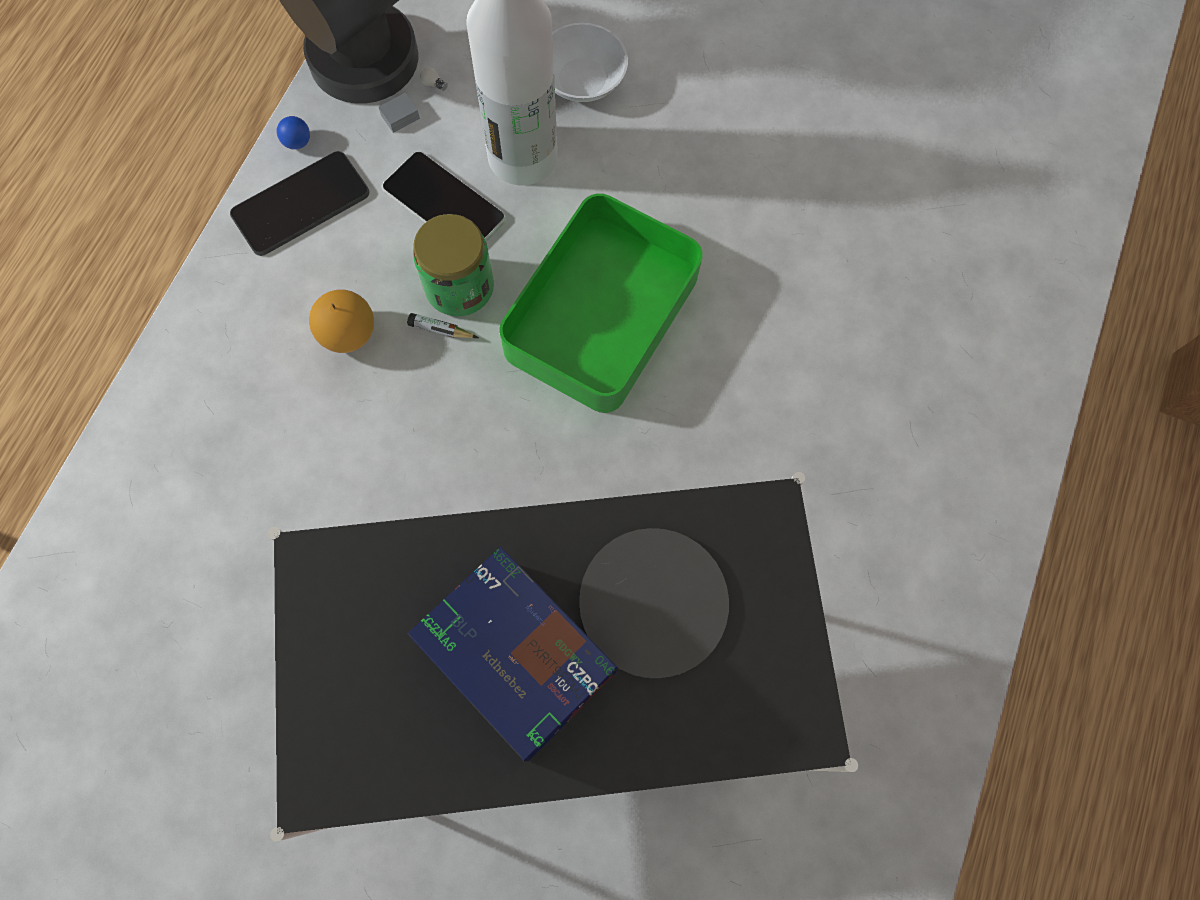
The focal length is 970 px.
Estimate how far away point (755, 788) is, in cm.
99.5
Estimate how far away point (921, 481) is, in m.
1.099
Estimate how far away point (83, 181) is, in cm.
217.3
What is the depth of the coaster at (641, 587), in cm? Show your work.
True span ~ 9.4 cm
Opposite edges: (603, 547), (706, 656)
Span in the image = sqrt((706 - 603)**2 + (656 - 547)**2) = 150 px
Depth = focal length * true span / span in the image = 970 * 9.4 / 150 = 60.8 cm
